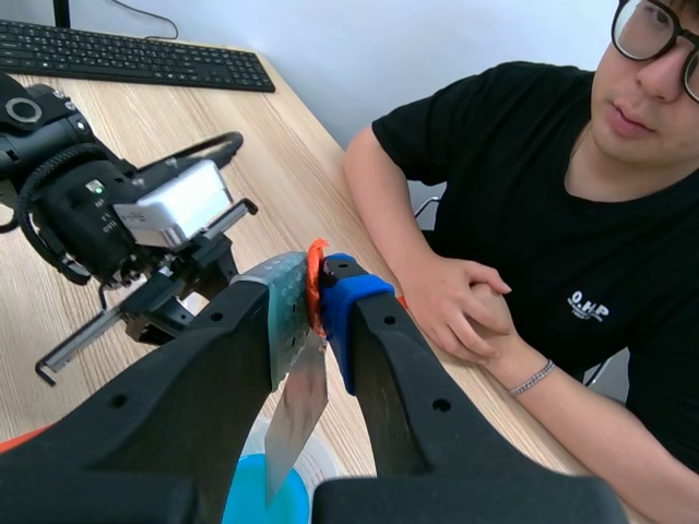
the spot at pixel [504, 429] behind the spot at pixel [328, 452] (depth) (cm) = 10.4
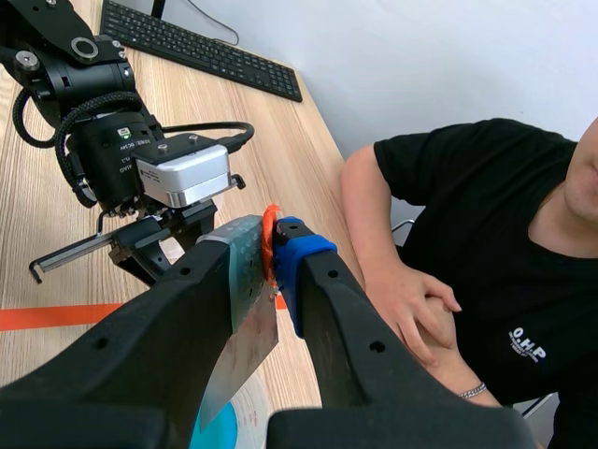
the spot at pixel [344, 223] behind the spot at pixel [550, 291] (depth) (cm) = 14.8
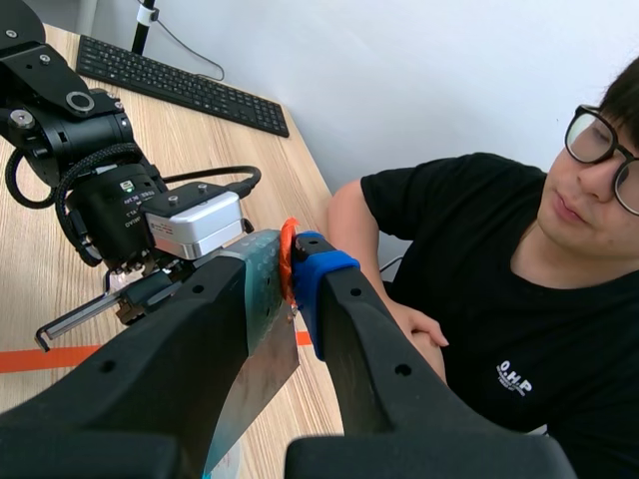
the spot at pixel [313, 153] behind the spot at pixel [482, 158] (depth) (cm) = 38.2
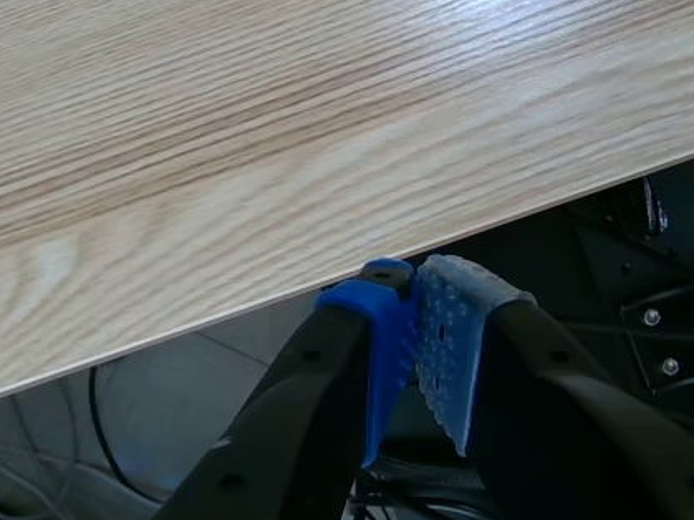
the spot at pixel [605, 222] behind the spot at pixel [443, 204] (depth) (cm) = 20.6
